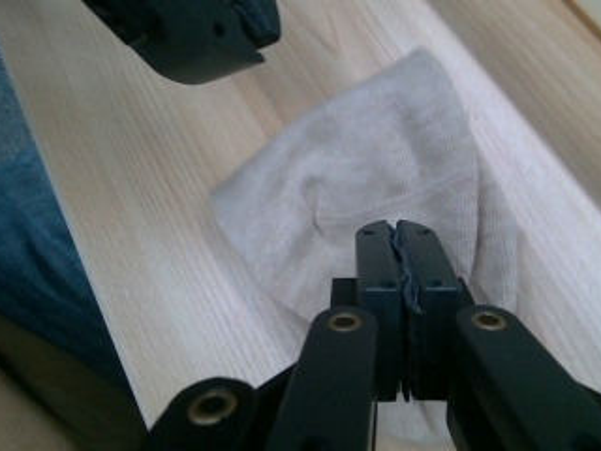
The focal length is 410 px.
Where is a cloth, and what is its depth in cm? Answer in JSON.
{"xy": [374, 160], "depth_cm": 15.2}
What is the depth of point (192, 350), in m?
0.140
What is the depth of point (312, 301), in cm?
14.0
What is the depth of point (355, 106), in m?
0.159
